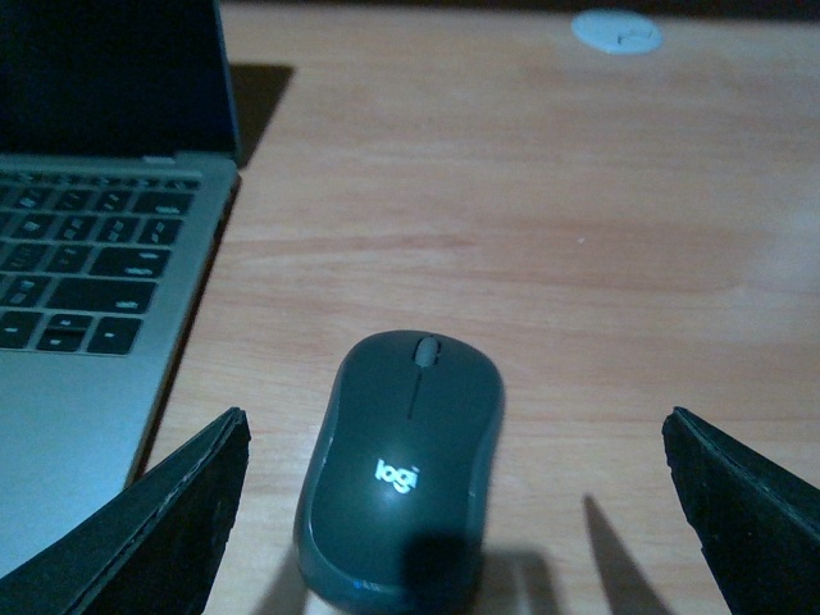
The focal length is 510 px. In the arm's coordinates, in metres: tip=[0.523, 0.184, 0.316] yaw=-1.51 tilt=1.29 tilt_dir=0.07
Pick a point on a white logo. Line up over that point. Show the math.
White logo: at (396, 474)
Spot straight below the gripper: (438, 526)
Offset right in the image ~ -0.011 m
Offset up in the image ~ 0.012 m
Image right, in the arm's axes = (cos(yaw), sin(yaw)) = (cos(-1.51), sin(-1.51)) = (0.061, -0.998)
Image up, in the arm's axes = (-sin(yaw), cos(yaw)) = (0.998, 0.061)
Move = offset right * image right + offset up * image up = -0.011 * (0.061, -0.998) + 0.012 * (0.998, 0.061) = (0.011, 0.012) m
New position = tip + move = (0.523, 0.184) + (0.011, 0.012) = (0.534, 0.196) m
Distance to move = sqrt(0.011**2 + 0.012**2) = 0.016 m
Lined up before the move (within 0.02 m)? 0.016 < 0.02, so yes
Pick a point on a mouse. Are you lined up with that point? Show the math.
Mouse: at (404, 442)
Spot straight below the gripper: (438, 526)
Offset right in the image ~ -0.010 m
Offset up in the image ~ 0.022 m
Image right, in the arm's axes = (cos(yaw), sin(yaw)) = (cos(-1.51), sin(-1.51)) = (0.061, -0.998)
Image up, in the arm's axes = (-sin(yaw), cos(yaw)) = (0.998, 0.061)
Move = offset right * image right + offset up * image up = -0.010 * (0.061, -0.998) + 0.022 * (0.998, 0.061) = (0.021, 0.011) m
New position = tip + move = (0.523, 0.184) + (0.021, 0.011) = (0.544, 0.195) m
Distance to move = sqrt(0.021**2 + 0.011**2) = 0.024 m
Lined up (within 0.02 m)? 0.024 >= 0.02, so no
